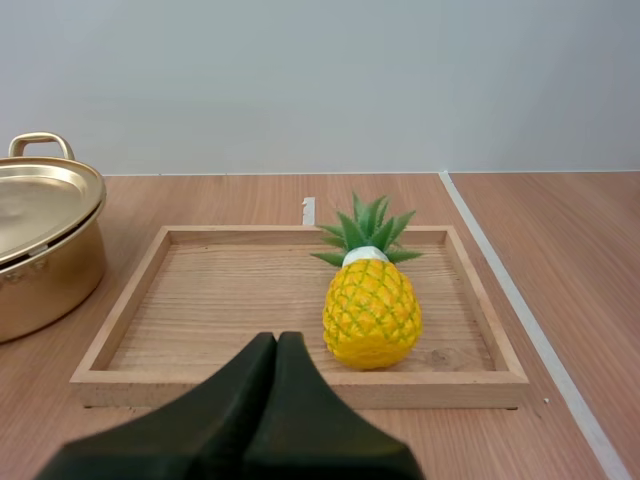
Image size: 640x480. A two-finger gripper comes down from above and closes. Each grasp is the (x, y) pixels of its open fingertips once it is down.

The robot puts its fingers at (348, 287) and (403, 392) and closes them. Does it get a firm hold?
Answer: No

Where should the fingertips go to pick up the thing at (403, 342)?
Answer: [[308, 282], [416, 277]]

